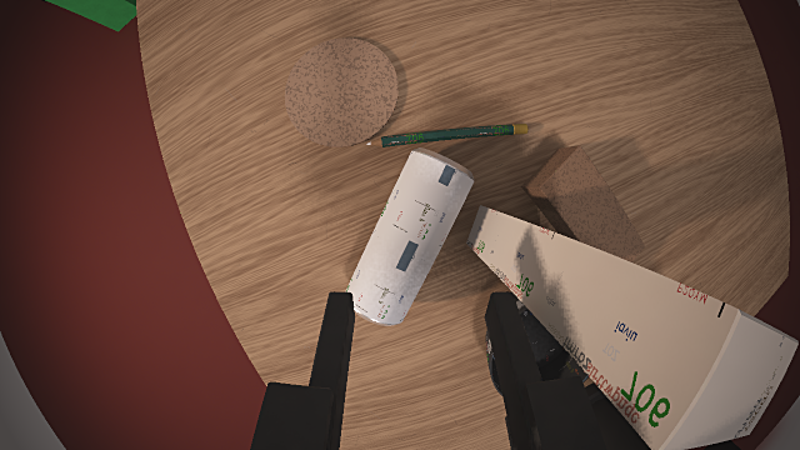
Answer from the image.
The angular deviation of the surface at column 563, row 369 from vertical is 10 deg.
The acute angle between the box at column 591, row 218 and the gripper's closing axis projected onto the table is 45 deg.
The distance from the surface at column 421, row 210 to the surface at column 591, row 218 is 0.142 metres.
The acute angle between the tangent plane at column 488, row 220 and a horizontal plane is 90 deg.
